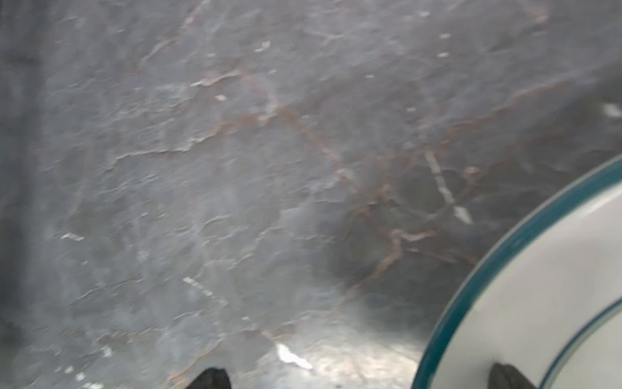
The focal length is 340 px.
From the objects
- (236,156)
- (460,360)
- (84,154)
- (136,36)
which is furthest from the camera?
(84,154)

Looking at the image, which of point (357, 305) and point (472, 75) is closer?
point (472, 75)

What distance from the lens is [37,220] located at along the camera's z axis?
0.680ft

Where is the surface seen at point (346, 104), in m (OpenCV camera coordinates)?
(0.013, -0.030, 0.119)

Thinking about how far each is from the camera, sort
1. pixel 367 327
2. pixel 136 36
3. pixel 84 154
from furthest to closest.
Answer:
pixel 84 154 > pixel 136 36 > pixel 367 327

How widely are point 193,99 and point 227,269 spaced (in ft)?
0.223

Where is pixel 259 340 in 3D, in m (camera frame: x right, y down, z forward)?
(-0.020, 0.055, 0.143)

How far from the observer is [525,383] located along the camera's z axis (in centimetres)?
7.6

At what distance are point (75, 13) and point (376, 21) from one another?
0.153 meters

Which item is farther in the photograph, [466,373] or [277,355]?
[277,355]

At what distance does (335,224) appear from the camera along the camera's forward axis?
0.406 ft

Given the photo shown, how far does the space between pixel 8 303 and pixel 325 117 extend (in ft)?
0.735

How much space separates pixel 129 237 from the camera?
17.5 cm

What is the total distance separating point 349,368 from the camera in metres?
0.125

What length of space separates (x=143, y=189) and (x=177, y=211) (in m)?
0.022

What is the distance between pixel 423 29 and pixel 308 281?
0.092 m

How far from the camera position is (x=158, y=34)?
0.157 metres

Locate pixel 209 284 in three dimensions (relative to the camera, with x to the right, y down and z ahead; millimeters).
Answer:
(-42, 36, 154)

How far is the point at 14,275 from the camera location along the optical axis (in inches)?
8.72

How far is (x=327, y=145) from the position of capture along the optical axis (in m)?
0.123

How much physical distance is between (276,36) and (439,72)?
6.3cm

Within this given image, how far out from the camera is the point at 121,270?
7.05 inches

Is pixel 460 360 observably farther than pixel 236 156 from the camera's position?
No
